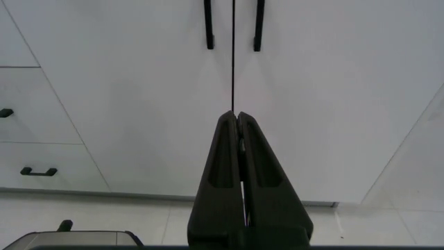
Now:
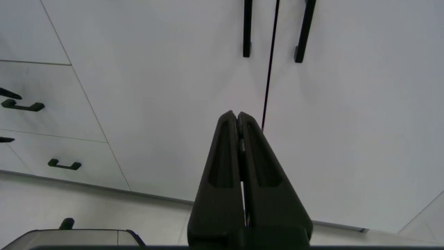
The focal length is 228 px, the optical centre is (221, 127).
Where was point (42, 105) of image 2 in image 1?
[11, 111]
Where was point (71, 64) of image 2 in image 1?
[39, 66]
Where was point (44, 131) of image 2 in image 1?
[14, 138]
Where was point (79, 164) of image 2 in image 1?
[55, 170]
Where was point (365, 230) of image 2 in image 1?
[336, 205]
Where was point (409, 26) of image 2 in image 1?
[345, 14]
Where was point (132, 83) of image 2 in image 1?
[104, 81]
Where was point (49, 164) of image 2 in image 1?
[22, 172]
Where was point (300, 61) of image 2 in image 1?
[259, 50]
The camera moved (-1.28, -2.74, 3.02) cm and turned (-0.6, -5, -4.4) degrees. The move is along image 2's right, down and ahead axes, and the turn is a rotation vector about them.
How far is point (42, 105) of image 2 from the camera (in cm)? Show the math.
Match in image 1: (11, 111)
Lens distortion: small
Corrected for the turn = (11, 111) rotated by (0.6, 5, 4.4) degrees = (47, 96)
Disparity in y = 96 − 105 = -9 px, too small to triangulate
Depth ≈ 53.7 cm
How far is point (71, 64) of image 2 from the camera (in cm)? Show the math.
Match in image 1: (39, 66)
Lens distortion: small
Corrected for the turn = (39, 66) rotated by (0.6, 5, 4.4) degrees = (74, 55)
Disparity in y = 55 − 64 = -9 px, too small to triangulate
Depth ≈ 44.4 cm
